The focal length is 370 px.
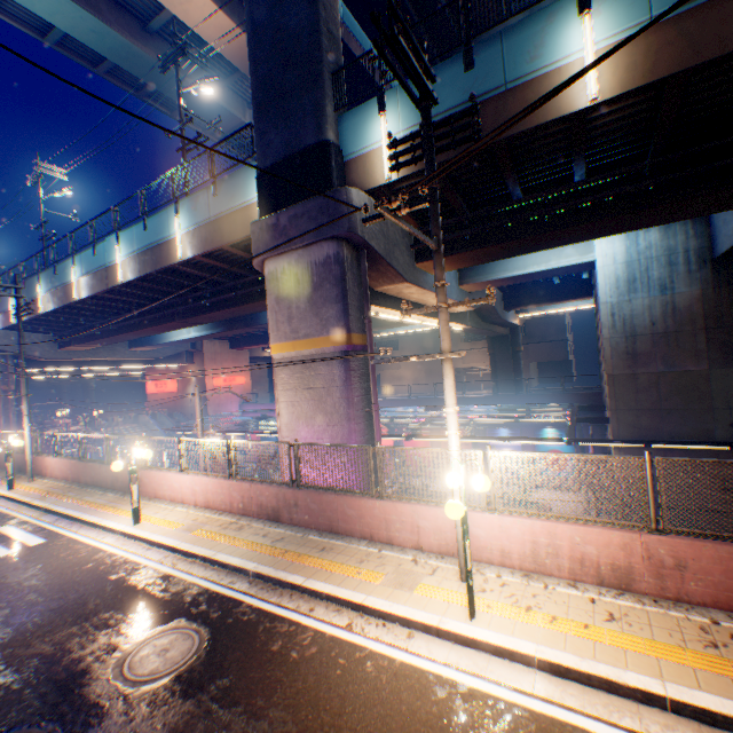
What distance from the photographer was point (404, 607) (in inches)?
240

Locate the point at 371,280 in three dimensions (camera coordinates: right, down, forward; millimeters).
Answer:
(185, -3104, 13156)

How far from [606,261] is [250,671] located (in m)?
17.7

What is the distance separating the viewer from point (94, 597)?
24.7 feet

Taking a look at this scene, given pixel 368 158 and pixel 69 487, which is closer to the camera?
pixel 368 158

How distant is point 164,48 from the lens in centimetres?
2194

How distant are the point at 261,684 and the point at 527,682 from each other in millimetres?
3549

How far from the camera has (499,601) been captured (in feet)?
19.8

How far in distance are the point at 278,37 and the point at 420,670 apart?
53.8 ft

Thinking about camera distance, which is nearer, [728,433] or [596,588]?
[596,588]

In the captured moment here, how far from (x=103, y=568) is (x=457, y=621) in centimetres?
831

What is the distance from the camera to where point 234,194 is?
45.5 feet

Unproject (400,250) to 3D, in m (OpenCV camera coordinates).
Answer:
(1.18, -4.06, 12.81)

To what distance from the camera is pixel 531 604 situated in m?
5.92

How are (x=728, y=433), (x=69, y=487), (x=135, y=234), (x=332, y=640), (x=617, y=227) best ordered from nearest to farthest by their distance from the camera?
(x=332, y=640) → (x=617, y=227) → (x=728, y=433) → (x=69, y=487) → (x=135, y=234)

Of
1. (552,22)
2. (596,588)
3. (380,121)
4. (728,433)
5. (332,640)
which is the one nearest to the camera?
(332,640)

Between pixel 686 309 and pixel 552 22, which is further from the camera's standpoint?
pixel 686 309

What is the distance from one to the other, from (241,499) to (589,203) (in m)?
13.4

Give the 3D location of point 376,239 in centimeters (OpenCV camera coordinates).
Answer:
(30, -392, 1134)

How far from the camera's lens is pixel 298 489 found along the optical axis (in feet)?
31.6

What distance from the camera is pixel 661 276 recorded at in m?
14.4

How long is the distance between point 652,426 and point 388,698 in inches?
594

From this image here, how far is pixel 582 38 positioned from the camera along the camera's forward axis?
26.2 ft
